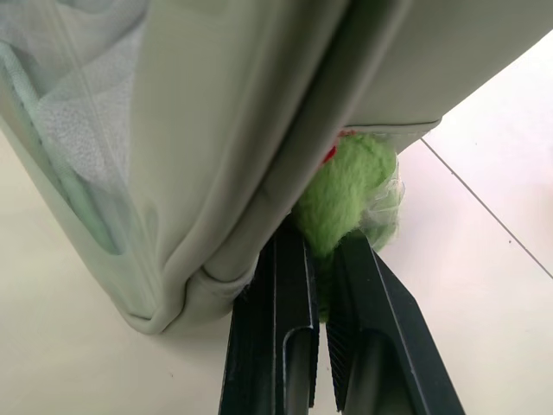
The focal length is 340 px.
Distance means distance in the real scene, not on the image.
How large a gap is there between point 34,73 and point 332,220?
127 mm

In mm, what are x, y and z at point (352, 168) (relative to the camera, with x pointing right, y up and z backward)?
(17, 9, -73)

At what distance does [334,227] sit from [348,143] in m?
0.018

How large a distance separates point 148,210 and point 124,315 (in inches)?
2.04

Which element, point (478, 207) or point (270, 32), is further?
point (478, 207)

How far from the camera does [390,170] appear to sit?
0.081m

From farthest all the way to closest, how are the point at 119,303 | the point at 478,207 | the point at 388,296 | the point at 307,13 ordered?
the point at 478,207 > the point at 119,303 > the point at 388,296 > the point at 307,13

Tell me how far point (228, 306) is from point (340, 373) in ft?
0.084

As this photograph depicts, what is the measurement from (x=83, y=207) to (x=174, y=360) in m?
0.057

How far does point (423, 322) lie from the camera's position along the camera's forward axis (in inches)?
2.40

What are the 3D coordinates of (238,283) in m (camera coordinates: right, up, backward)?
(-0.006, -0.014, -0.064)

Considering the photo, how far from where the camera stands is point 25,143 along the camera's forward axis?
0.117 metres

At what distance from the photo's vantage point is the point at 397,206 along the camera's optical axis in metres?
0.095

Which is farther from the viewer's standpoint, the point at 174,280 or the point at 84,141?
the point at 84,141

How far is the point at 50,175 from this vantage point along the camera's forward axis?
0.115 m

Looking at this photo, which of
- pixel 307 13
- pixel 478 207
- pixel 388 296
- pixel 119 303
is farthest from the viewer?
pixel 478 207

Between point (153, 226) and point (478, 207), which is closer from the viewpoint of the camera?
point (153, 226)

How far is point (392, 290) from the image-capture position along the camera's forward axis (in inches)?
2.52

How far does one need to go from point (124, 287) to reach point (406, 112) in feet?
0.306

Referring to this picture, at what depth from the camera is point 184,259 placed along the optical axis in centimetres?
6.1

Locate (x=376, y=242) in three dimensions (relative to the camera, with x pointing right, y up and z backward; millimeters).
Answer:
(28, -9, -93)

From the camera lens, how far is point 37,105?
119mm

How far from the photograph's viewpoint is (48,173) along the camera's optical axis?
11.5cm
